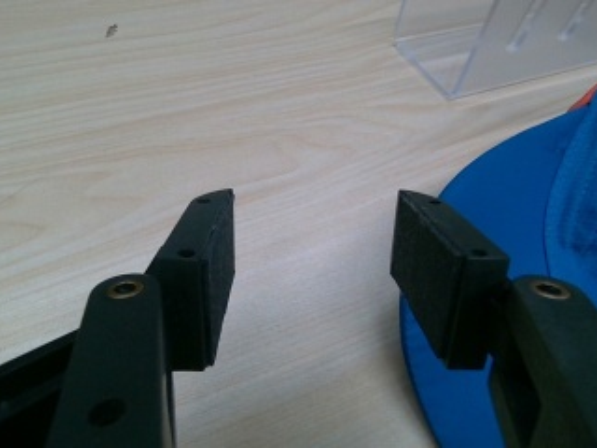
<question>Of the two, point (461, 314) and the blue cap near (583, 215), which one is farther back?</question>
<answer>My answer is the blue cap near (583, 215).</answer>
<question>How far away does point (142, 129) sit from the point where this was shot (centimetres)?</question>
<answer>It's 20.4 centimetres away.</answer>
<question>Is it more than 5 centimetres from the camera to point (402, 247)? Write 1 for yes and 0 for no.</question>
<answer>1</answer>
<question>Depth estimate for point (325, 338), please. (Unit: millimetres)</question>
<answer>Roughly 149 millimetres from the viewpoint.</answer>
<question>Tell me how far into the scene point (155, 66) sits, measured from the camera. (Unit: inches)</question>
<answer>The depth is 9.3 inches.</answer>
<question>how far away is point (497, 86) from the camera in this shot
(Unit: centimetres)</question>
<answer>Roughly 24.7 centimetres from the viewpoint.</answer>
